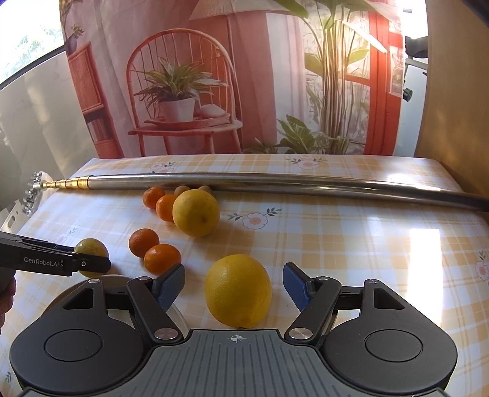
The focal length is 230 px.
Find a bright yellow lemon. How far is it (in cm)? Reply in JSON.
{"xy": [238, 290], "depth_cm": 15.8}
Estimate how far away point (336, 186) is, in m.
0.279
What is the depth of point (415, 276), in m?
0.179
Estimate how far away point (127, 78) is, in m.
0.643
